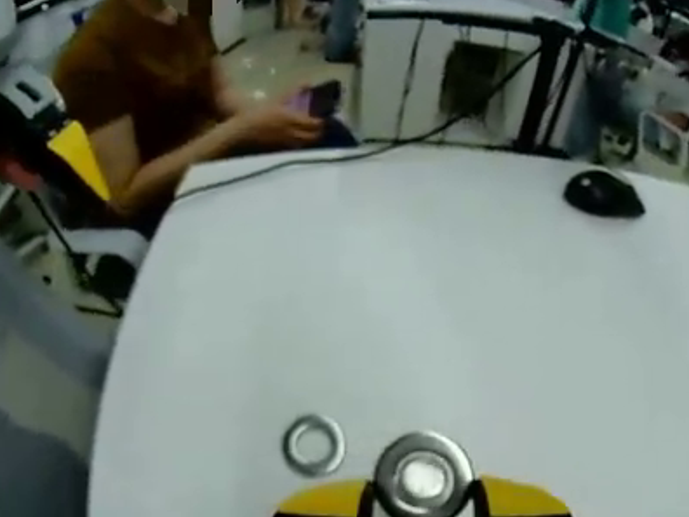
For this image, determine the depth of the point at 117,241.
0.535 meters
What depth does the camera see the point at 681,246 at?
0.302 meters
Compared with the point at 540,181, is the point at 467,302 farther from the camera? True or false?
false
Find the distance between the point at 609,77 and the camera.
1.356 meters
